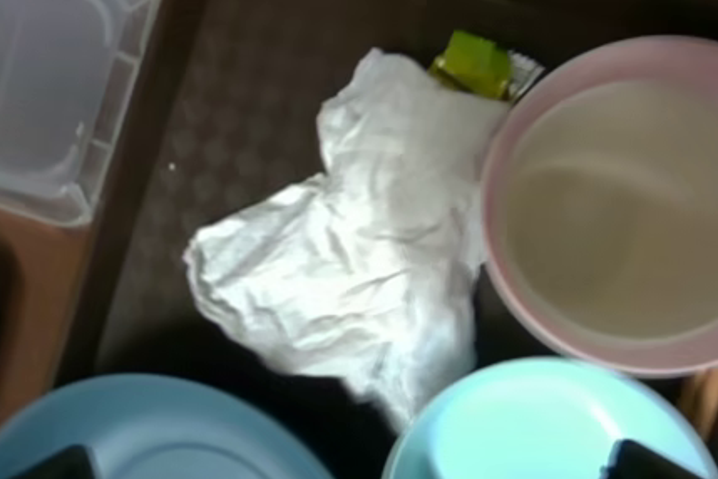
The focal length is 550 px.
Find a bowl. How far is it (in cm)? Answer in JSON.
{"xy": [665, 180], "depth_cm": 21.5}
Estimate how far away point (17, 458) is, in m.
0.248
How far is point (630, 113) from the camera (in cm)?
20.5
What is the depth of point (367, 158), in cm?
21.8
